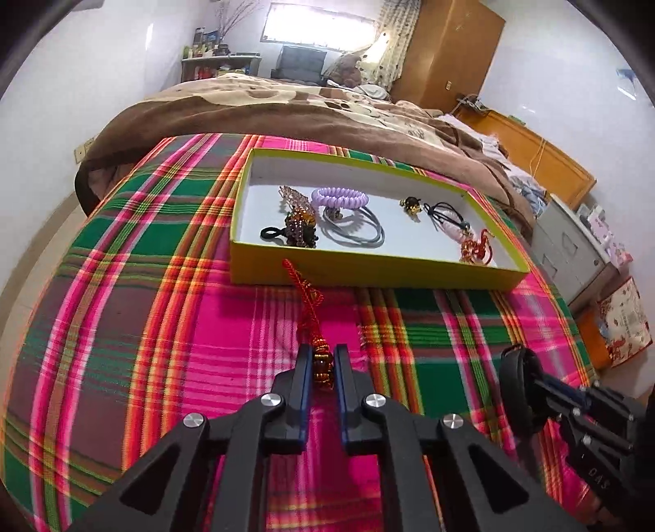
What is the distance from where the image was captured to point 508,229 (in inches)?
13.33

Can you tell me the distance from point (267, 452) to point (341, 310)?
4.03 inches

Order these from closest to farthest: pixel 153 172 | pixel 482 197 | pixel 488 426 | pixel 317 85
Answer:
1. pixel 488 426
2. pixel 153 172
3. pixel 482 197
4. pixel 317 85

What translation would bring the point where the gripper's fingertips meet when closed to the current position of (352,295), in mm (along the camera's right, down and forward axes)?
(19, -28, 36)

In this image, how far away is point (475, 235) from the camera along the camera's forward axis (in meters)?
0.275

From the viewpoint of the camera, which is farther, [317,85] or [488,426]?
[317,85]

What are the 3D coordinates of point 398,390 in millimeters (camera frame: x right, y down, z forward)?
(42, 59, 129)

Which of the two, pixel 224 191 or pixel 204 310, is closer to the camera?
pixel 204 310

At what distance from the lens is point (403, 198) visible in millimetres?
275

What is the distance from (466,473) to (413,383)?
0.303 feet

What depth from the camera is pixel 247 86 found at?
79.0cm

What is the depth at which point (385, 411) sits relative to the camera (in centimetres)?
7.2

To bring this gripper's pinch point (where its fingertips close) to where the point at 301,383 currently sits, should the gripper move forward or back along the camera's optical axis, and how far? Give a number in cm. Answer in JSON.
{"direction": "back", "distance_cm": 4.1}

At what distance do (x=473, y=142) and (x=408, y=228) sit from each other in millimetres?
1376

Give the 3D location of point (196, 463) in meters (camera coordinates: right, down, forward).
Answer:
(-0.035, 0.049, 0.050)

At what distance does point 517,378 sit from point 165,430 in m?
0.193

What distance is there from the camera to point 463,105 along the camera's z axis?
153.5 cm

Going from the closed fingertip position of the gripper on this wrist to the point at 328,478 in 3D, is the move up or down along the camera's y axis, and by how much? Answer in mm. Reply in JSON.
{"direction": "down", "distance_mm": 54}

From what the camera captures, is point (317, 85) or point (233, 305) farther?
point (317, 85)

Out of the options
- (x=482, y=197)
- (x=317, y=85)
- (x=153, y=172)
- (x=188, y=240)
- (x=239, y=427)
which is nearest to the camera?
(x=239, y=427)

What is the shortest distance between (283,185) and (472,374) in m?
0.236

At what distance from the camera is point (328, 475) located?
0.305ft

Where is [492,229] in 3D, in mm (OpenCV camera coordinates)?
(205, -69, 252)

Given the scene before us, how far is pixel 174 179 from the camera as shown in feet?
0.695

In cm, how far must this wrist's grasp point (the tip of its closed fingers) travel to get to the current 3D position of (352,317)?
3.4

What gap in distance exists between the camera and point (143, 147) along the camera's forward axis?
0.455 metres

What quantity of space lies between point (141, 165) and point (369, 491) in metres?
0.370
